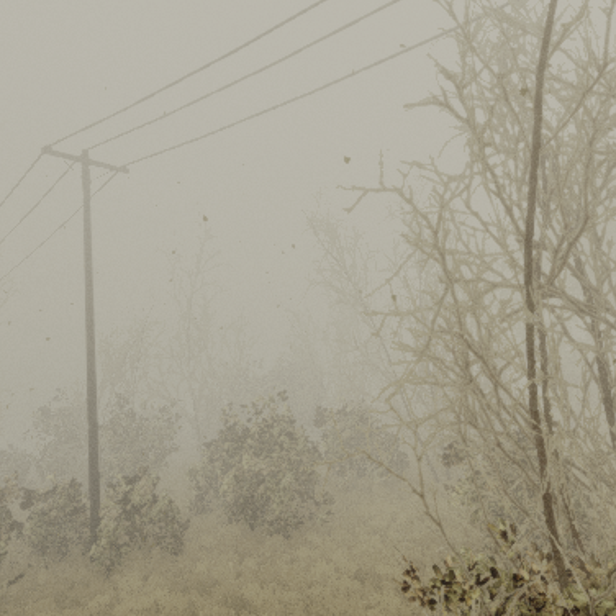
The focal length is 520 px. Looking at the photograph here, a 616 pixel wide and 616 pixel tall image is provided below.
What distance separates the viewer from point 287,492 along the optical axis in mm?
15312

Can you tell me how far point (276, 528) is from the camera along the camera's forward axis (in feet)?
49.6

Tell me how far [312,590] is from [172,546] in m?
5.32

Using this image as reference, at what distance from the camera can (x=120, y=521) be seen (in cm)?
1459

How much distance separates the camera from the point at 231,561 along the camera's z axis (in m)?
14.0

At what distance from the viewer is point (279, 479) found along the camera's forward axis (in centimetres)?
1489

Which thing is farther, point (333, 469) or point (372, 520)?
point (333, 469)

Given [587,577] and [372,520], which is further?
[372,520]

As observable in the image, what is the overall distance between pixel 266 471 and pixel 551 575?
10967mm

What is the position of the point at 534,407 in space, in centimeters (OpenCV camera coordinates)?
(204, 87, 499)

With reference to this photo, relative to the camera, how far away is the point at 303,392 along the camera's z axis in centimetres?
3197

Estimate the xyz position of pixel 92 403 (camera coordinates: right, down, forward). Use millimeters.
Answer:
(-6230, 2683, 15217)

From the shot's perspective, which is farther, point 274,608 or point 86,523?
point 86,523

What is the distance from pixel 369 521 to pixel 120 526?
670 cm

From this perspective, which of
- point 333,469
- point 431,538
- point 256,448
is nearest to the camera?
point 431,538

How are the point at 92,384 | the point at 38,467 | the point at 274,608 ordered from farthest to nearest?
the point at 38,467, the point at 92,384, the point at 274,608

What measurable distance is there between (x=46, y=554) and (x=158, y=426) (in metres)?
9.00

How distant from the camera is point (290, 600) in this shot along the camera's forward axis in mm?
11208

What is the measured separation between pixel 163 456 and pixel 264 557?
11480 mm

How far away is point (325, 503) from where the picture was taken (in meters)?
16.3

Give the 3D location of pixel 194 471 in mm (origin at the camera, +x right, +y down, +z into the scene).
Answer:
(-4085, 5637, 19123)

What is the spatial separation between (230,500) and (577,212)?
13.1 meters

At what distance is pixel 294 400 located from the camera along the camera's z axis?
105ft
